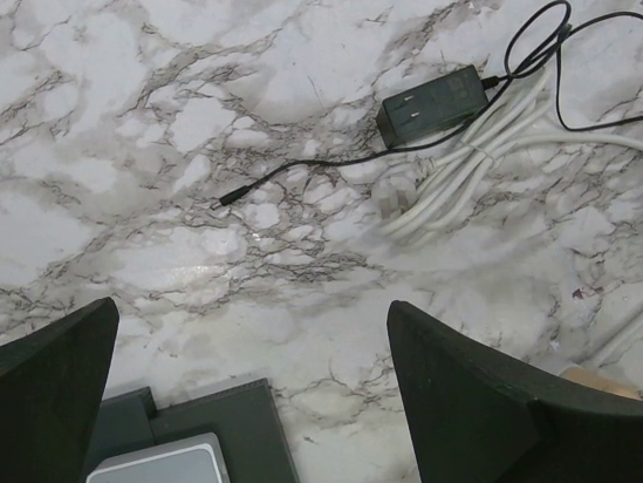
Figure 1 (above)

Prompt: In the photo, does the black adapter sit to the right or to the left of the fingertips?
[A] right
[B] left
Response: [A]

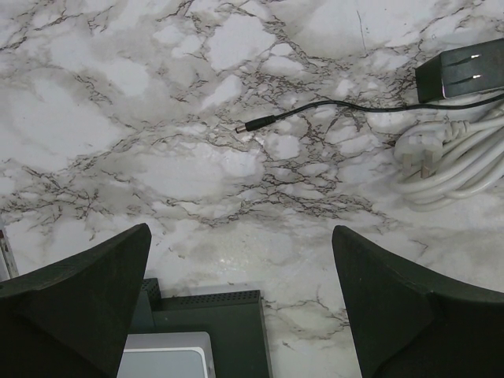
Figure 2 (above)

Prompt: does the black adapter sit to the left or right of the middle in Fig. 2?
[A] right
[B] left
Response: [A]

